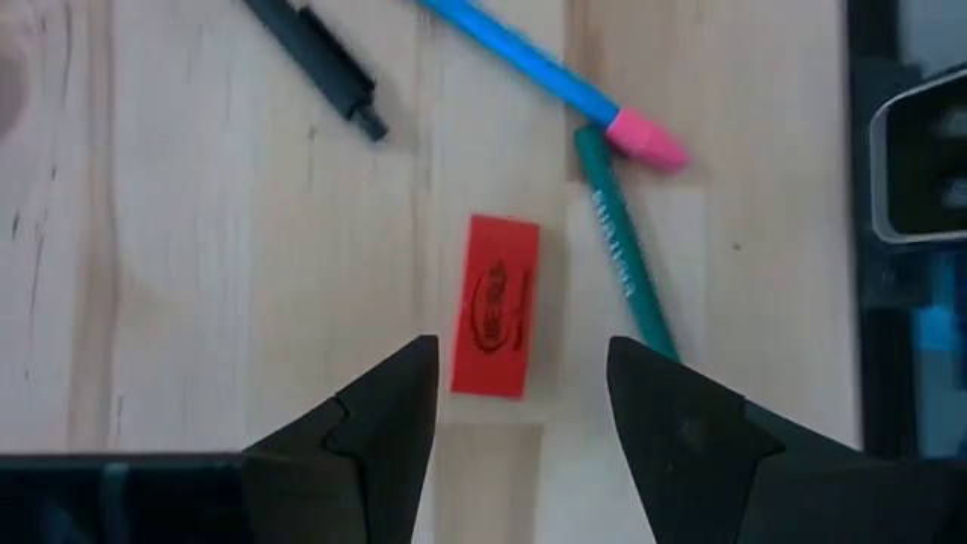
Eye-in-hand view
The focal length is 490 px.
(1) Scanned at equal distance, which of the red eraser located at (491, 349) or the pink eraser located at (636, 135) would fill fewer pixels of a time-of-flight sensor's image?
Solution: The pink eraser
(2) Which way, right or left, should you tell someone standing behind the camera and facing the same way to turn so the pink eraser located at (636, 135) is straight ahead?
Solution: Right
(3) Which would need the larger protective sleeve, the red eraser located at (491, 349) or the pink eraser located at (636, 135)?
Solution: The red eraser
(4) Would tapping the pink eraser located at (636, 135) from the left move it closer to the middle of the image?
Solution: No
